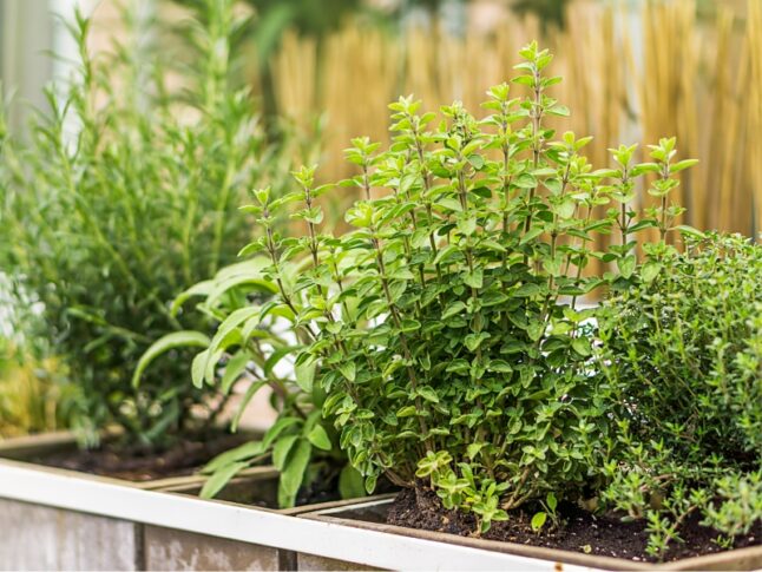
Tell me: the light green new leaf @ (168,346) or the oregano plant @ (468,297), which is nearer the camera?
=> The oregano plant
Set the gripper width for the oregano plant @ (468,297): how wide is it (meters)?
=> Roughly 0.225 meters
Based on this photo, what's the distance between the light green new leaf @ (168,346) and the oregano plant @ (468,297) (meters)?
=> Roughly 0.282 meters
